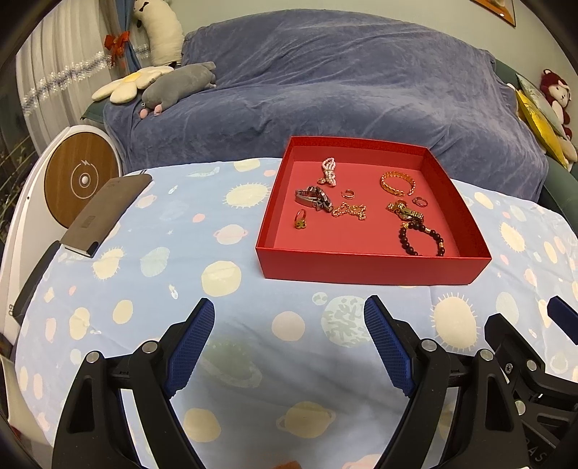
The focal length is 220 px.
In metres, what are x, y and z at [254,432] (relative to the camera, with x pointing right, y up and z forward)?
(-0.028, -0.151, 0.129)

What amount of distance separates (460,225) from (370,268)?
0.503 ft

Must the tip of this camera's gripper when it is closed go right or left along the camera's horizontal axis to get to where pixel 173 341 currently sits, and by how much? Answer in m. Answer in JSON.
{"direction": "left", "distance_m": 0.043}

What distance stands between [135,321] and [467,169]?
102.6 cm

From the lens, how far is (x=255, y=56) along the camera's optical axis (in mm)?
901

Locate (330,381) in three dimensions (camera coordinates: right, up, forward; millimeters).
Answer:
(33, -114, 156)

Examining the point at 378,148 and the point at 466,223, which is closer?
the point at 466,223

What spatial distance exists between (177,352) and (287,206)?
0.823ft

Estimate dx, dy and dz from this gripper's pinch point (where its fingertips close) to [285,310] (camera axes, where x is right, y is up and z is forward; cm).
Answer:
(-0.4, -2.9, 7.1)

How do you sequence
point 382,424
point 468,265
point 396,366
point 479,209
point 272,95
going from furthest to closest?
point 272,95
point 479,209
point 468,265
point 382,424
point 396,366

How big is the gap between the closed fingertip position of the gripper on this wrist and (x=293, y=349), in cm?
7.4

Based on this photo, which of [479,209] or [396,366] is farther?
[479,209]

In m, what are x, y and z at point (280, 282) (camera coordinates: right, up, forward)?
(-0.010, -0.040, 0.222)

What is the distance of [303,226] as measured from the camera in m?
0.268

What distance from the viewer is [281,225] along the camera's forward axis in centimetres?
27.5

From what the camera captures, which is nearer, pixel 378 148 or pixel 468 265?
pixel 468 265

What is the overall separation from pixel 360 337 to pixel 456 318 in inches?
4.34

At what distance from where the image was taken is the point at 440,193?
27.3cm

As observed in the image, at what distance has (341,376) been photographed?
15.8cm

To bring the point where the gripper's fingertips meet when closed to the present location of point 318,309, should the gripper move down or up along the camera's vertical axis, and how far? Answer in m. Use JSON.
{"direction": "down", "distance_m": 0.028}

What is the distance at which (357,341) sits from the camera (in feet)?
0.580

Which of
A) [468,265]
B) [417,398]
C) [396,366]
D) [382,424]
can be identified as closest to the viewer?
[417,398]

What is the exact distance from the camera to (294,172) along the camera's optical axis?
351 mm

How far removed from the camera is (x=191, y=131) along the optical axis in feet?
2.483

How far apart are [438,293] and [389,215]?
0.122 metres

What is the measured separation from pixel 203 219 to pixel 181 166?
0.201 meters

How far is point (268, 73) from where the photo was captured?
901 millimetres
